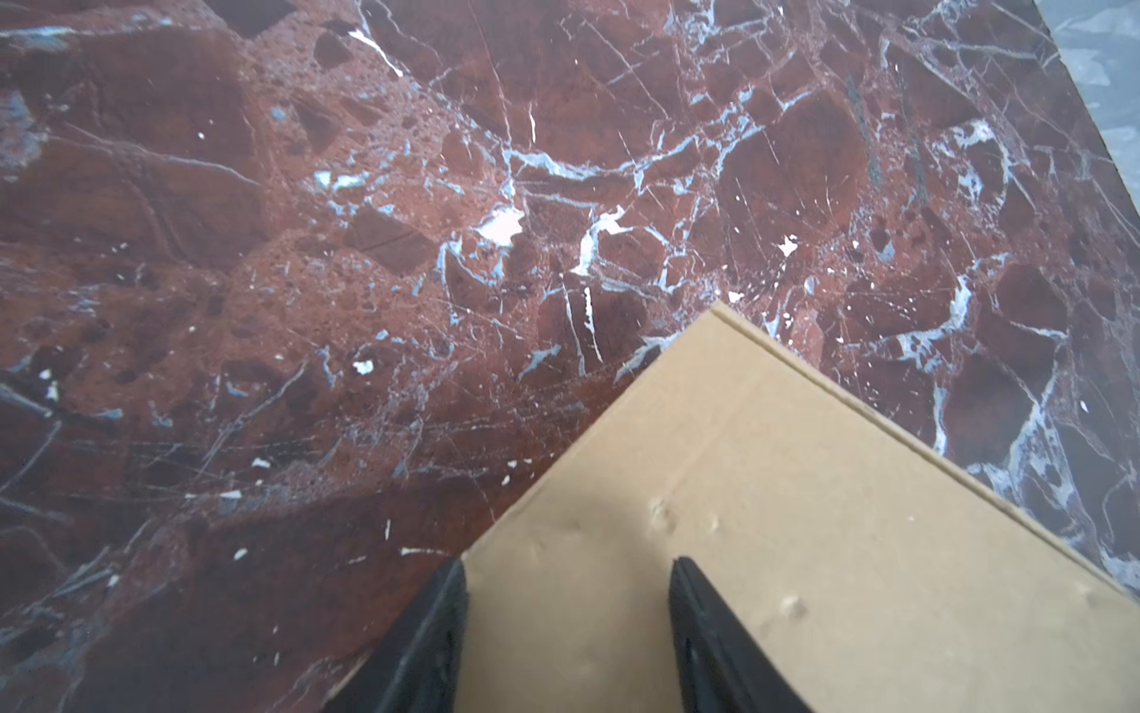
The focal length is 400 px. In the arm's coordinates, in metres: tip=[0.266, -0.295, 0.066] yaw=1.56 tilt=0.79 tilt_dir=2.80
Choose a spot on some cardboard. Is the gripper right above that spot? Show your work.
Cardboard: at (912, 600)
Where the gripper would land: (568, 580)
Offset right in the image ≈ 0.098 m
Offset up in the image ≈ -0.009 m
Image right, in the arm's axes = (cos(yaw), sin(yaw)) = (cos(1.56), sin(1.56)) = (0.011, 1.000)
Image up, in the arm's axes = (-sin(yaw), cos(yaw)) = (-1.000, 0.011)
Move = offset right × image right + offset up × image up = 0.098 × (0.011, 1.000) + (-0.009) × (-1.000, 0.011) = (0.010, 0.098) m
New position = tip + move = (0.266, -0.295) + (0.010, 0.098) = (0.276, -0.197) m
Length of the move = √(0.010² + 0.098²) = 0.099 m
Lined up (within 0.02 m)? 0.099 ≥ 0.02, so no
